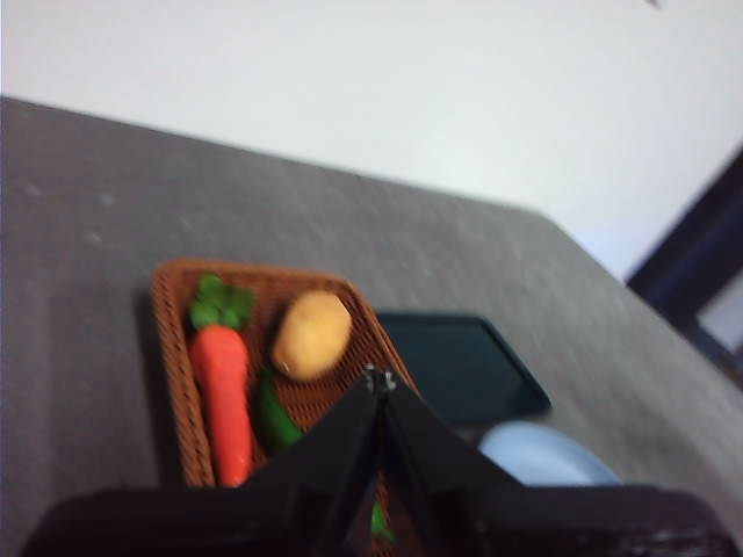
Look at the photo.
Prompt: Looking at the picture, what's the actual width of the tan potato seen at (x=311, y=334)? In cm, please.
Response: approx. 6 centimeters

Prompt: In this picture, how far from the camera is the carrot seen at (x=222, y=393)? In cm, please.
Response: approx. 38 centimeters

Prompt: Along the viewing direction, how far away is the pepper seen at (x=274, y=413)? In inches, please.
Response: approx. 15 inches

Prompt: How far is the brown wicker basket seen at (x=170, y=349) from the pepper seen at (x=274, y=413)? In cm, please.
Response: approx. 9 centimeters

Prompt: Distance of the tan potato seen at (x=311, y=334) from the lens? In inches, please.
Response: approx. 17 inches

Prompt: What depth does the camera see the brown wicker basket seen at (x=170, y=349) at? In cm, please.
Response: approx. 36 centimeters

